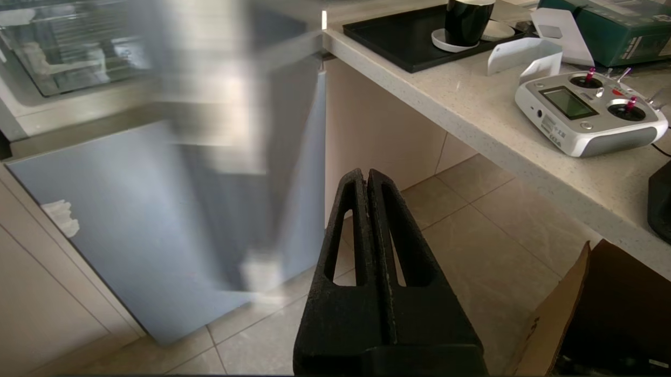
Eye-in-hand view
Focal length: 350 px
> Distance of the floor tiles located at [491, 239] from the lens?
147 cm
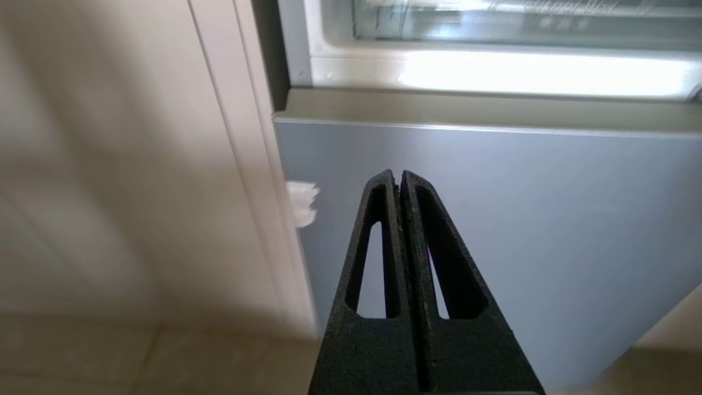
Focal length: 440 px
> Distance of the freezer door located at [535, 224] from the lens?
59 cm
